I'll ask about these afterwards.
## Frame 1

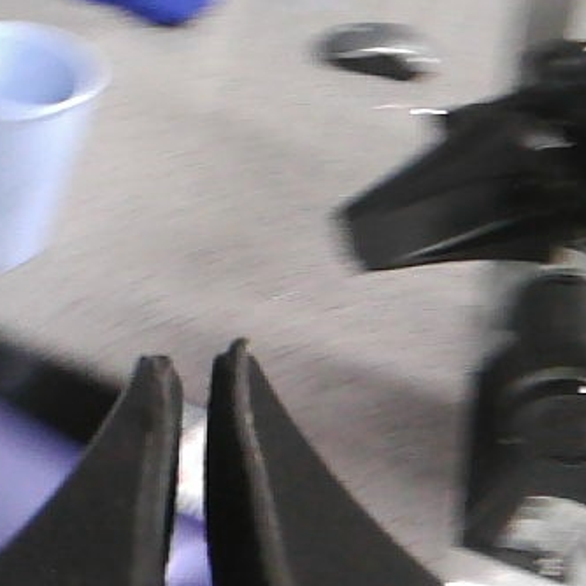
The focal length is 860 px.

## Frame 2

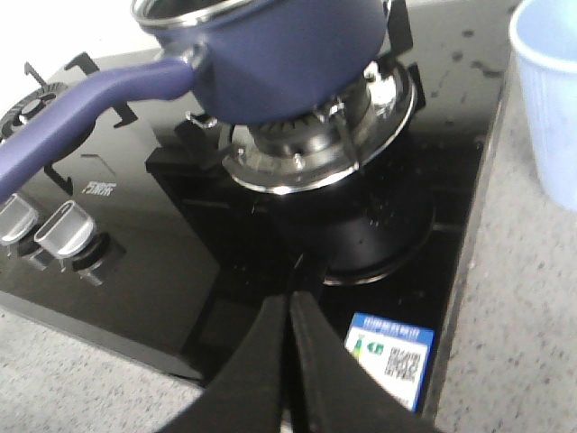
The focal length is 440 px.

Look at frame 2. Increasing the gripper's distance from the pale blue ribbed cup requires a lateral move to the left.
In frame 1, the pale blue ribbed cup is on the left.
